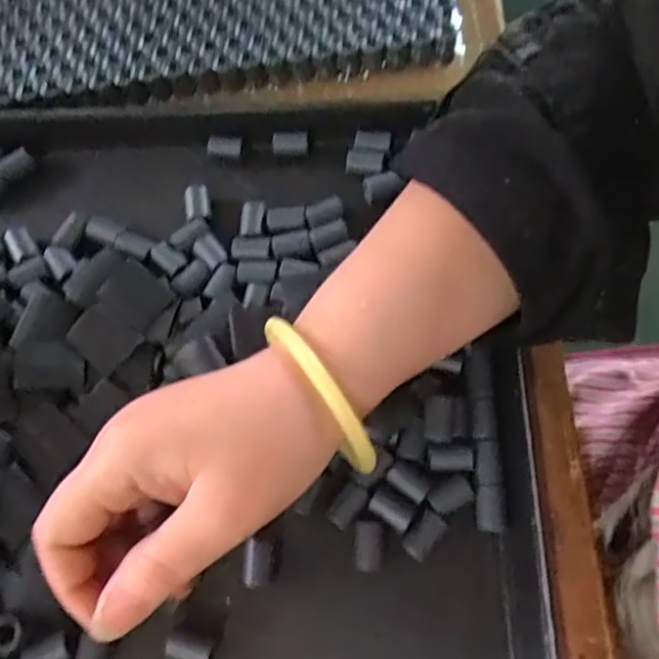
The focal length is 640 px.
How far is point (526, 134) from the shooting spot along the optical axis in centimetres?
25.8

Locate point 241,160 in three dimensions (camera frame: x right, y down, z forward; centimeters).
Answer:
(-5.1, -9.6, 36.6)

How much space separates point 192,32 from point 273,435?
0.899ft

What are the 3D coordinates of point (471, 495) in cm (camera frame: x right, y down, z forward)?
(6.4, 7.5, 28.7)

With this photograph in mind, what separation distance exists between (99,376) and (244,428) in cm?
12.8

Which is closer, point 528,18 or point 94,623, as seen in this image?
point 94,623

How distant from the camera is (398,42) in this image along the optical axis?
14.51 inches

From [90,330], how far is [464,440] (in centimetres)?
18.8

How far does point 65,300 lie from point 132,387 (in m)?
0.059

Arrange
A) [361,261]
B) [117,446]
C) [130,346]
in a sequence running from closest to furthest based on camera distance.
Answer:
1. [117,446]
2. [361,261]
3. [130,346]

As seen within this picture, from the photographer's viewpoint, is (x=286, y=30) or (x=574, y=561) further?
(x=286, y=30)

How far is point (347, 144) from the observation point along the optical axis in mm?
360

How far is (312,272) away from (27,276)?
0.495 ft

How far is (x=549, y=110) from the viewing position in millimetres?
262

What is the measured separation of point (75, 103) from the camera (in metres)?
0.367

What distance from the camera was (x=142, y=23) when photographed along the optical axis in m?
0.382

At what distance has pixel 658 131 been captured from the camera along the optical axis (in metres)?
0.262

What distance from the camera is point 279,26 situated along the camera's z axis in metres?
0.376

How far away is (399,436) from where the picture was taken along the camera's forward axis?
298mm

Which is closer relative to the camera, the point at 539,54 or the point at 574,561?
the point at 539,54

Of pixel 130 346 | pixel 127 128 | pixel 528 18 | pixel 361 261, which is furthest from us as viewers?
pixel 127 128

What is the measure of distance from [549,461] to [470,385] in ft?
0.202

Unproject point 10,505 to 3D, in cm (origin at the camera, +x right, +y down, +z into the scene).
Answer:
(-14.3, 7.9, 28.7)
